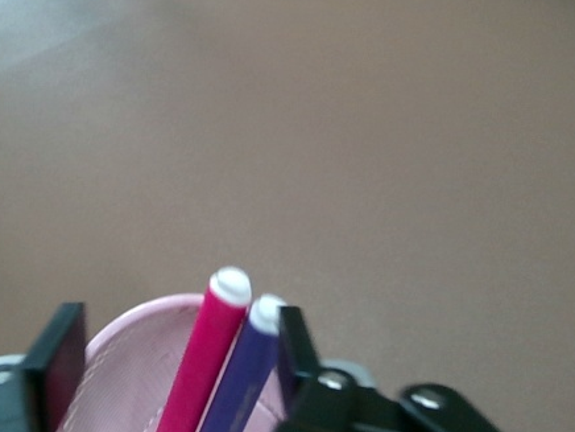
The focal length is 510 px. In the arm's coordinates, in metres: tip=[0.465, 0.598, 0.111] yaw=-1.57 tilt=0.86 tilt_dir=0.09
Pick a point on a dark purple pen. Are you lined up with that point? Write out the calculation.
Dark purple pen: at (236, 381)
Spot straight below the gripper: (190, 347)
Offset right in the picture ≈ 0.015 m
Offset up in the picture ≈ -0.010 m
Picture right, in the arm's axes = (cos(yaw), sin(yaw)) = (cos(-1.57), sin(-1.57)) = (0.001, -1.000)
Picture up, in the arm's axes = (-sin(yaw), cos(yaw)) = (1.000, 0.001)
Move = offset right * picture right + offset up * picture up = 0.015 * (0.001, -1.000) + (-0.010) * (1.000, 0.001) = (-0.010, -0.015) m
New position = tip + move = (0.465, 0.598) + (-0.010, -0.015) = (0.455, 0.583) m
Distance to move = sqrt((-0.010)^2 + (-0.015)^2) = 0.018 m
Lined up (within 0.02 m)? 0.018 < 0.02, so yes
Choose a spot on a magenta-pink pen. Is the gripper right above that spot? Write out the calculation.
Magenta-pink pen: at (198, 369)
Spot straight below the gripper: (190, 347)
Offset right in the picture ≈ 0.002 m
Offset up in the picture ≈ -0.005 m
Picture right, in the arm's axes = (cos(yaw), sin(yaw)) = (cos(-1.57), sin(-1.57)) = (0.001, -1.000)
Picture up, in the arm's axes = (-sin(yaw), cos(yaw)) = (1.000, 0.001)
Move = offset right * picture right + offset up * picture up = 0.002 * (0.001, -1.000) + (-0.005) * (1.000, 0.001) = (-0.005, -0.002) m
New position = tip + move = (0.465, 0.598) + (-0.005, -0.002) = (0.460, 0.596) m
Distance to move = sqrt((-0.005)^2 + (-0.002)^2) = 0.005 m
Lined up (within 0.02 m)? 0.005 < 0.02, so yes
